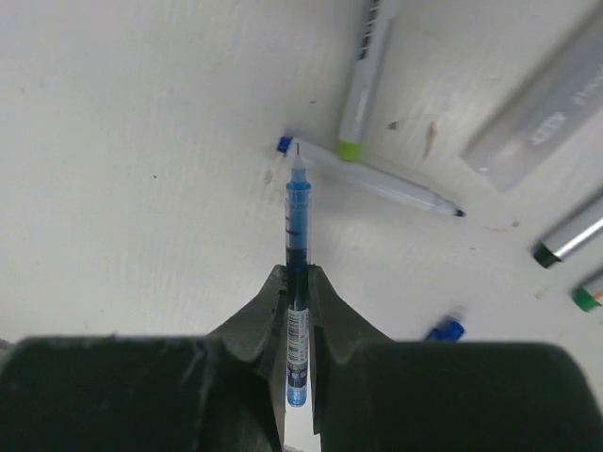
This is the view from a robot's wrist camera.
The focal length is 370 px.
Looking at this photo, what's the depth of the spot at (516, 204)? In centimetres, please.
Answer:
About 16.1 cm from the camera.
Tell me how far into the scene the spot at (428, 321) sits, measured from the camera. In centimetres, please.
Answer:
The spot at (428, 321) sits about 19.6 cm away.
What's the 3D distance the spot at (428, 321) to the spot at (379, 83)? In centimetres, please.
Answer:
Estimated: 12.5 cm.
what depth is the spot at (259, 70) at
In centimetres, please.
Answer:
That's 15.2 cm.
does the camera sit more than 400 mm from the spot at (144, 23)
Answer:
no
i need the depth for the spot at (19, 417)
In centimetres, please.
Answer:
Depth: 3.0 cm.
